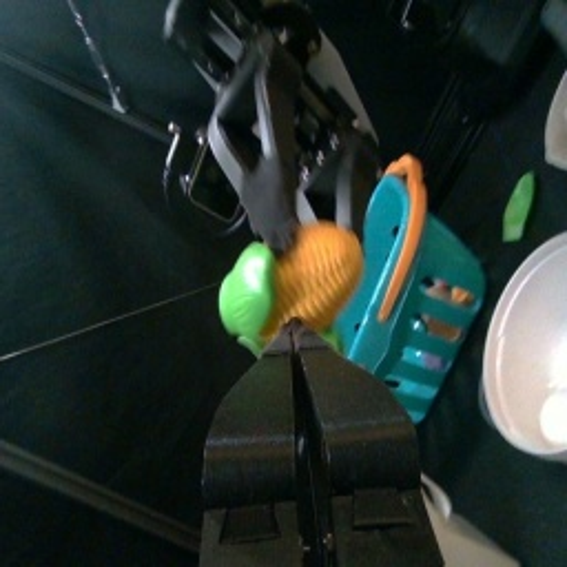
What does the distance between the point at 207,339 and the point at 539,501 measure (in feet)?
1.49

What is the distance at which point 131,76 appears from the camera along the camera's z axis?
703 mm

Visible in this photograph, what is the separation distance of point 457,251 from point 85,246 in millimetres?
552

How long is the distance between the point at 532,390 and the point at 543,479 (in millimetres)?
51

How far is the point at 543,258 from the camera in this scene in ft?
0.86

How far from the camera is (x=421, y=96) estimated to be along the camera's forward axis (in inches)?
25.48

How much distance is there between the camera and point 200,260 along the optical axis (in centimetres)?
64.9

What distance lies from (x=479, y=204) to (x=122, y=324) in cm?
53.1

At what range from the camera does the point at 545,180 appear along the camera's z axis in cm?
34.9

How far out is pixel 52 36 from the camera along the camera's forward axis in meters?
0.66

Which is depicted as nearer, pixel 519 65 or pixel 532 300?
pixel 532 300

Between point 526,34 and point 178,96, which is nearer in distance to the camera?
point 526,34

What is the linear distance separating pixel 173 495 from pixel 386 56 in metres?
0.64

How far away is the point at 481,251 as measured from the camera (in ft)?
1.40

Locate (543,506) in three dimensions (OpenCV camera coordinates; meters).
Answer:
(0.195, 0.124, 0.258)

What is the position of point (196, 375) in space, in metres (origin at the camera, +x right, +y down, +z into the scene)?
(-0.137, 0.105, 0.542)

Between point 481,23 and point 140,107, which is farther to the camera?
point 140,107

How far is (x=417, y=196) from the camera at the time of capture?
0.35 meters

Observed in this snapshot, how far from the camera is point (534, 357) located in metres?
0.28

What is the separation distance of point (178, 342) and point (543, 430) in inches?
18.66

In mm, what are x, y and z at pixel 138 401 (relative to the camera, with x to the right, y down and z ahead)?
(-208, 125, 495)

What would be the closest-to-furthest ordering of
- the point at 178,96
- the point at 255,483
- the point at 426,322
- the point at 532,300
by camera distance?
the point at 255,483 < the point at 532,300 < the point at 426,322 < the point at 178,96

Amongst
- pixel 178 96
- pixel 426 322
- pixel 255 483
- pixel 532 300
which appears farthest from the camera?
pixel 178 96
